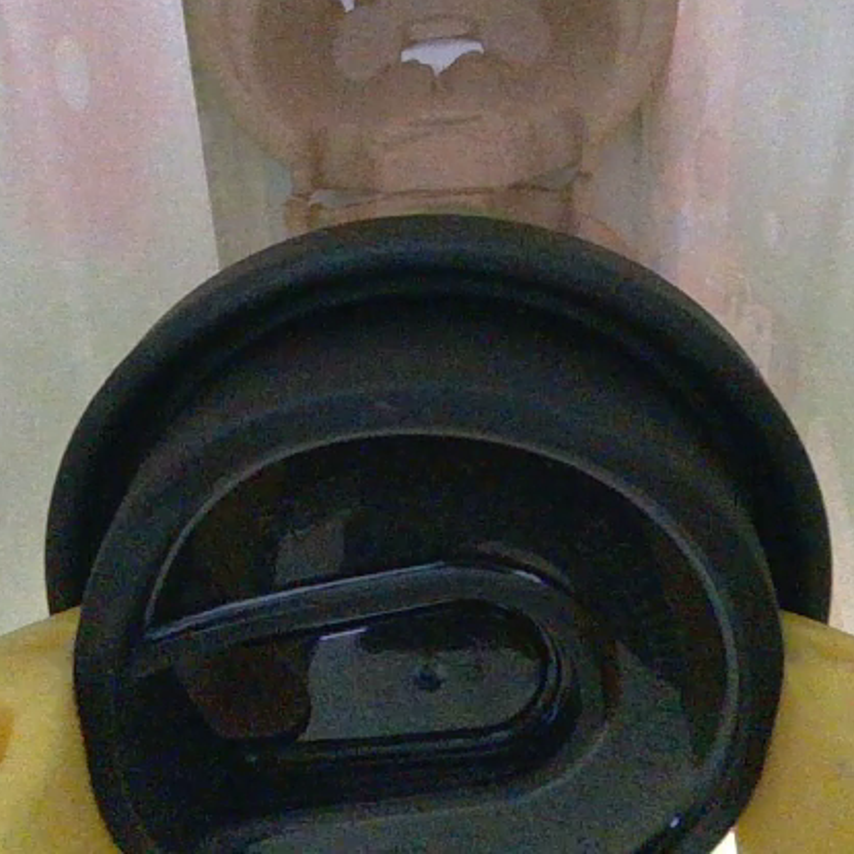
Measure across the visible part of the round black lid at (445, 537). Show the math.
Real size: about 8.8 cm
Edges: (48, 537), (826, 537)
Size in pixels = 826 - 48 = 778 px
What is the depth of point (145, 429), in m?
0.087
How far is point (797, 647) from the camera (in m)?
0.080
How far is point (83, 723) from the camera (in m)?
0.073
